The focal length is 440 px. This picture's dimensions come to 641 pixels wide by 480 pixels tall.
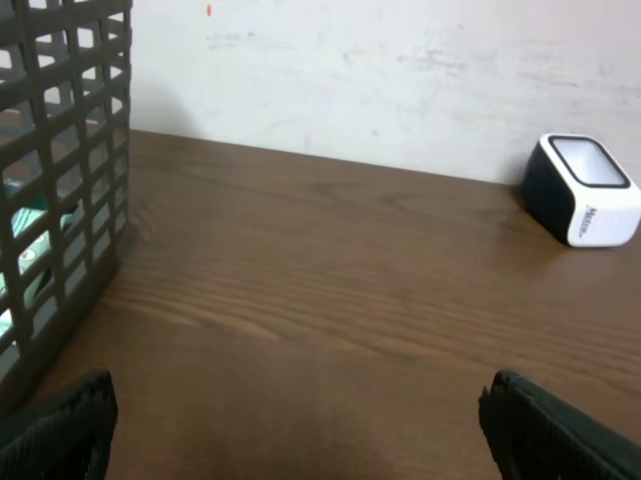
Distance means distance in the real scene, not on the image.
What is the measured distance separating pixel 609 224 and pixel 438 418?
327 mm

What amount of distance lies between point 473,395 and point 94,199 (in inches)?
11.52

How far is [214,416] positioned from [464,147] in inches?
18.51

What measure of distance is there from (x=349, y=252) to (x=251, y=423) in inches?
7.96

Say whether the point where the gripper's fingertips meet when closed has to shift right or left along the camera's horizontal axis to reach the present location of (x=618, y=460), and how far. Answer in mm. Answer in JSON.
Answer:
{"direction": "right", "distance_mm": 47}

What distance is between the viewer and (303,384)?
0.28 m

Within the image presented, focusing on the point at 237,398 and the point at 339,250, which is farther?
the point at 339,250

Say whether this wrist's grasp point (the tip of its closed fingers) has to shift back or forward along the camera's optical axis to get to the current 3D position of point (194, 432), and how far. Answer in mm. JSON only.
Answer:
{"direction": "forward", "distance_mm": 149}

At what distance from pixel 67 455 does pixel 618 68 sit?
63.8 cm

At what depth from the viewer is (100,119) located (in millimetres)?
264

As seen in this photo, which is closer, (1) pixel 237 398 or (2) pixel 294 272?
(1) pixel 237 398

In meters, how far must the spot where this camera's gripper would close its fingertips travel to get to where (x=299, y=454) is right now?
0.17

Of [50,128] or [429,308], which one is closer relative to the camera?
[50,128]

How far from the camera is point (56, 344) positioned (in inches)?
10.68

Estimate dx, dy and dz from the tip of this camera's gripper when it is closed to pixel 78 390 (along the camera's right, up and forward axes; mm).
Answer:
(-41, 5, -13)

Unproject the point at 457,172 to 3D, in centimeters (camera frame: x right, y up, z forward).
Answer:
(18.5, 9.1, 59.9)

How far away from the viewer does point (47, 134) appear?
0.21 m

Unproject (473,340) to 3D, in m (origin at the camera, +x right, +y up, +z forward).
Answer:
(0.118, -0.078, 0.341)

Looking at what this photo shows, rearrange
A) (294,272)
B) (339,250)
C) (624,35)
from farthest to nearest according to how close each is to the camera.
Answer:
1. (624,35)
2. (339,250)
3. (294,272)

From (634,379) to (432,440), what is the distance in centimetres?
18.0

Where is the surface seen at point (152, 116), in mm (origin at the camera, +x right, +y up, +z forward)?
(-231, 170, 586)

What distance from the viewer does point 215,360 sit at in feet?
0.95

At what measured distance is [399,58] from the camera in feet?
1.73

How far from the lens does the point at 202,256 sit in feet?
1.25

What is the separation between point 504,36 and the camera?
50.8cm

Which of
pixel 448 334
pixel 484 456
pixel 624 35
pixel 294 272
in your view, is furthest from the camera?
pixel 624 35

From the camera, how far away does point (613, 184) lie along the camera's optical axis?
47.5 cm
